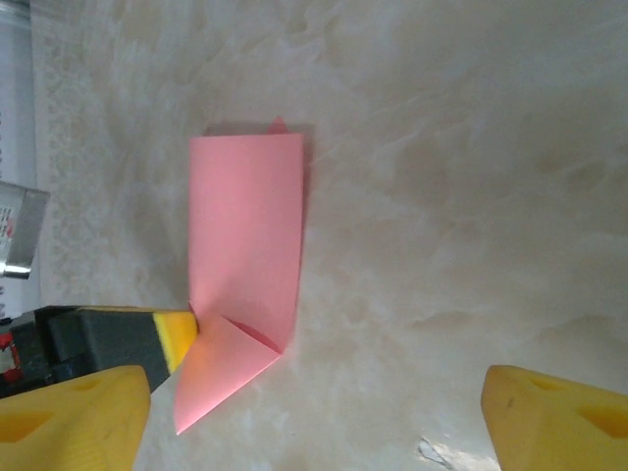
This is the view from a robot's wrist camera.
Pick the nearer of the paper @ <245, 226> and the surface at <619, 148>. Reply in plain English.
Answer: the surface at <619, 148>
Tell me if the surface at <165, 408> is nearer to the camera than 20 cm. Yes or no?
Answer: no
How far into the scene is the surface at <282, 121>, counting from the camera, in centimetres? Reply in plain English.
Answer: Depth: 18.7 cm.
